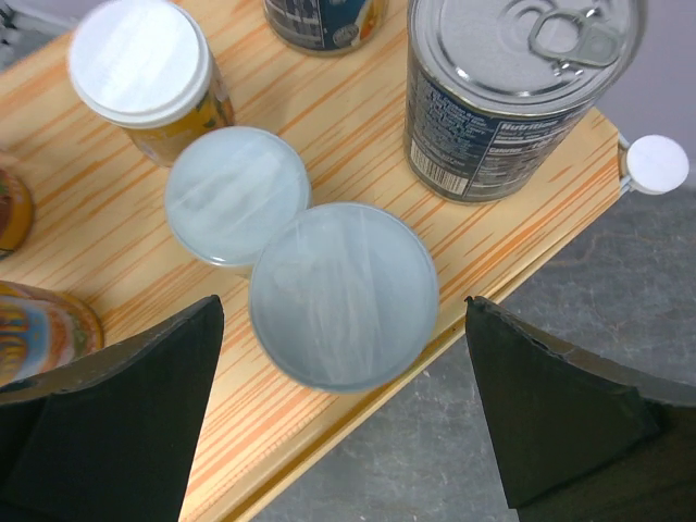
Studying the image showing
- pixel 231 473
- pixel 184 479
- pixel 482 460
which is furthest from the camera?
pixel 482 460

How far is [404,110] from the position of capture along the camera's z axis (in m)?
0.275

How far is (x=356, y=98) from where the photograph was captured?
0.277 metres

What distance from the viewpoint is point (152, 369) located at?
9.7 cm

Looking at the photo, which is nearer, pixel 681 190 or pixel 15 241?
pixel 15 241

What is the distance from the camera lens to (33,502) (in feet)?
0.213

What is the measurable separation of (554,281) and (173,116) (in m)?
0.508

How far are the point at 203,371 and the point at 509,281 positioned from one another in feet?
0.588

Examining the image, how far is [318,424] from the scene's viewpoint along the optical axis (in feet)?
0.760

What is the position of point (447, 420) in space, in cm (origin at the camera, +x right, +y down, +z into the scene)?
(12.1, 19.1, 51.3)

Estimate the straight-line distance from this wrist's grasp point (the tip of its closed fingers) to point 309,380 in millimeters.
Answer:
31

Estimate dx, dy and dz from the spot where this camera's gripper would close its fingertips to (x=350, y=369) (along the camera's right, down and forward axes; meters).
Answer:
(0.003, 0.023, 0.008)

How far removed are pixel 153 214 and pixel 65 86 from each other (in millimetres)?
106

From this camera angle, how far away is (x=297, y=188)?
195 millimetres

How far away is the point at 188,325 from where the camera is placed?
4.66 inches

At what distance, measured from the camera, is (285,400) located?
0.236 meters

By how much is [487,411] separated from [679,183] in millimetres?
213

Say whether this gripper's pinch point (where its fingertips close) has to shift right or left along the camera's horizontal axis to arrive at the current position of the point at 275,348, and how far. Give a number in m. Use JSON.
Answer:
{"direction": "left", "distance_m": 0.026}

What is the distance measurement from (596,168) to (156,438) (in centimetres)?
26.8

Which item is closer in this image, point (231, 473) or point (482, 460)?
point (231, 473)

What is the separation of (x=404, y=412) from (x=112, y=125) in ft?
1.395

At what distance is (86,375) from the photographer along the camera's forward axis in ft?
0.269

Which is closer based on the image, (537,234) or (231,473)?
(231,473)

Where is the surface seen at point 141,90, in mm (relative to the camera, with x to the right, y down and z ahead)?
(-98, -81, 200)

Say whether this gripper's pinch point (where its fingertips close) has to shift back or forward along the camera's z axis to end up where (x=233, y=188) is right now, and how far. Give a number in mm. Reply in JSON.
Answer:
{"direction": "forward", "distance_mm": 46}

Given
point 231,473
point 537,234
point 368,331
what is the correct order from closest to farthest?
point 368,331 < point 231,473 < point 537,234

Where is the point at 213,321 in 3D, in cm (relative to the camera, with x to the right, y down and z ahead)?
(-4.4, 1.9, 13.9)
